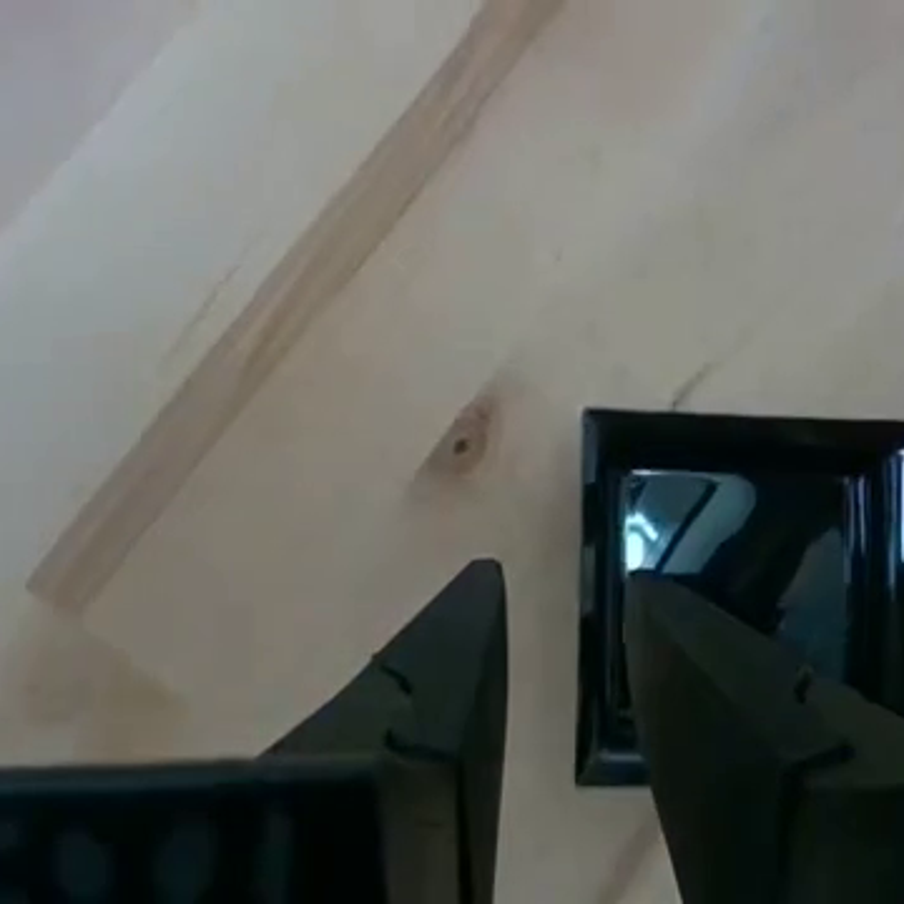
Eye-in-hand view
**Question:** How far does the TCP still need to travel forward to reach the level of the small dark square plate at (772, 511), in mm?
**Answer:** 38 mm

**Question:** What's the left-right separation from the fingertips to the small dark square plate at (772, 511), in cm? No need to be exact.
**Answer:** 4 cm to the right

